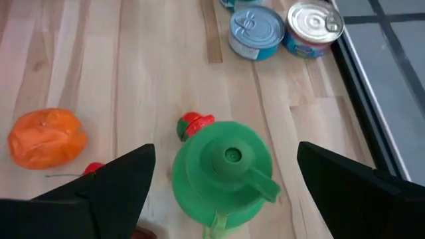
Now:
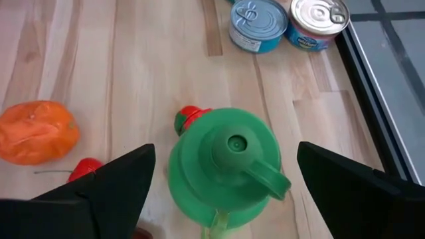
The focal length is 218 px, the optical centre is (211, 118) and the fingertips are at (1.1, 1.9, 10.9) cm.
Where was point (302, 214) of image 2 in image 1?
[298, 215]
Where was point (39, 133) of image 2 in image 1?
[50, 139]
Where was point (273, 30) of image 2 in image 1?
[271, 39]
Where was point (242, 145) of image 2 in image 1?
[237, 156]
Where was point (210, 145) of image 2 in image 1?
[209, 156]
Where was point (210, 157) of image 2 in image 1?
[210, 166]
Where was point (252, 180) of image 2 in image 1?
[247, 186]
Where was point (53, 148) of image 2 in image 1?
[63, 153]
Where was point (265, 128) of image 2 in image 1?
[258, 139]
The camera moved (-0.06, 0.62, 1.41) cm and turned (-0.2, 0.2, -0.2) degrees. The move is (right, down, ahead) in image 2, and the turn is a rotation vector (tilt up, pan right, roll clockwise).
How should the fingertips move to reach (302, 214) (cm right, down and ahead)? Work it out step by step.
Match in image 1: (298, 215)
Lens distortion: small
Corrected for the turn = (298, 215) rotated by (0.2, -0.2, 0.2) degrees = (297, 214)
Shift in x = 297 − 302 = -5 px, too small to triangulate
Depth by eye ≈ 25.4 cm
Right of the camera ≈ 10.7 cm
Down from the camera ≈ 11.4 cm
From the fingertips = (right, down, depth) − fingertips = (10.7, 11.4, 25.4) − (1.1, 1.9, 10.9) = (9.6, 9.5, 14.5) cm
Between the fingers? no
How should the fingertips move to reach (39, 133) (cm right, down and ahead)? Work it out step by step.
Match in image 1: (50, 139)
Lens distortion: small
Corrected for the turn = (50, 139) rotated by (0.2, -0.2, 0.2) degrees = (49, 138)
Shift in x = 49 − 39 = 10 px
Pixels from centre = 49 − 211 = -162 px
Depth = (focal length × move right − pixels from centre × move ahead) ÷ shift = (218 × (-0.06) − (-162) × 1.41) ÷ 10 = (-13.08 − (-228.42)) ÷ 10 = 215.34 ÷ 10 = 21.5 cm
Right of the camera ≈ -17.3 cm
Down from the camera ≈ 1.5 cm
From the fingertips = (right, down, depth) − fingertips = (-17.3, 1.5, 21.5) − (1.1, 1.9, 10.9) = (-18.4, -0.4, 10.6) cm
Between the fingers? no
